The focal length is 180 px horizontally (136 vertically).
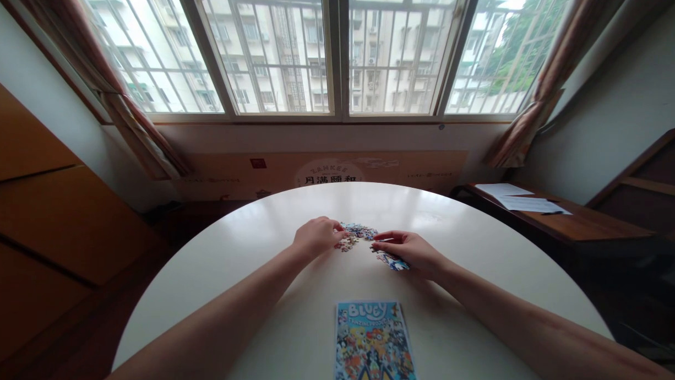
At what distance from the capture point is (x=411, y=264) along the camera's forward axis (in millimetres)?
283

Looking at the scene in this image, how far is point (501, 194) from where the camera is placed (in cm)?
114.1

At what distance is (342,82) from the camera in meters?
1.128

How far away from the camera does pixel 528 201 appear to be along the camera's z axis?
3.437ft

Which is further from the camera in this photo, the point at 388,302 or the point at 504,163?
the point at 504,163

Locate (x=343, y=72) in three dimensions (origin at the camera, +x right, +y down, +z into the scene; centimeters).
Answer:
(4.3, -95.3, 109.7)

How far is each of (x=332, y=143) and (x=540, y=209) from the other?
1419 millimetres

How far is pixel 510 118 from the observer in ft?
4.185

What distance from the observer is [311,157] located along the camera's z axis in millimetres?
1395

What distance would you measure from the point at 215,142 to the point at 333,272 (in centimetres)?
146.7

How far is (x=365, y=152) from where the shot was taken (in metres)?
1.396

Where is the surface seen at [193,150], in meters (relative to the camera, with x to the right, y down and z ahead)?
(-1.052, -0.381, 1.374)

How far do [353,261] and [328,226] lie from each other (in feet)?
0.348

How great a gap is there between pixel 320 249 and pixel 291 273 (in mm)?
64

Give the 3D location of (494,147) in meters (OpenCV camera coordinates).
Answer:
(1.292, -0.462, 1.368)

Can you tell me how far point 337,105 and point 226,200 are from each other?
1.403 meters

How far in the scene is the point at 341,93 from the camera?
46.16 inches

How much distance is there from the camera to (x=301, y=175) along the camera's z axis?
1481mm

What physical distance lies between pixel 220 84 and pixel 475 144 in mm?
1898
